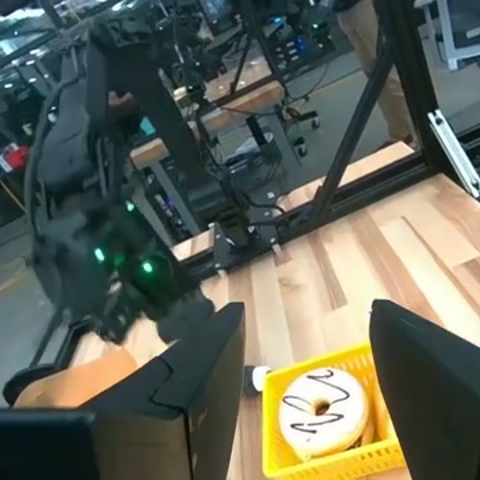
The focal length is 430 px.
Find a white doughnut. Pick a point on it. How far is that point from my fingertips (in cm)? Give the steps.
Where the fingertips would meet: at (313, 319), depth: about 11.0 cm
White doughnut: at (326, 400), depth: about 39.5 cm
Forward = object depth - fingertip depth = 39.5 - 11.0 = 28.5 cm
Right of the fingertips: about 3.8 cm
Down from the fingertips: about 12.4 cm
Distance = sqrt(forward^2 + right^2 + down^2) = sqrt(28.5^2 + 3.8^2 + 12.4^2) = 31.3 cm
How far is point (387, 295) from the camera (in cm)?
56.0
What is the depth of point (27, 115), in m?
4.23
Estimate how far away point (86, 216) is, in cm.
38.7
